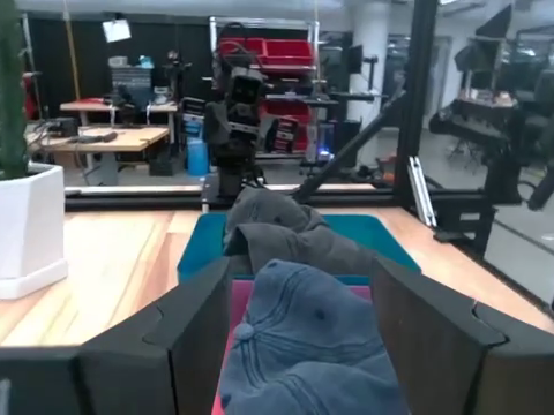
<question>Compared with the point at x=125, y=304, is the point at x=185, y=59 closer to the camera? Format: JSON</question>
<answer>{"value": false}</answer>
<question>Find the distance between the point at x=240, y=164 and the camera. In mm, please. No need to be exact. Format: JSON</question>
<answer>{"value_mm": 737}</answer>
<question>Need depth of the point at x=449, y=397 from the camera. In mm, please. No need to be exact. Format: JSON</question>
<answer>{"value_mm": 69}</answer>
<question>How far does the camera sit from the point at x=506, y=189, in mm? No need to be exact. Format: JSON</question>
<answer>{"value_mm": 852}</answer>
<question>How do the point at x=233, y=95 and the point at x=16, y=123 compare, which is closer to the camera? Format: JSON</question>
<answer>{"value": "point at x=16, y=123"}</answer>
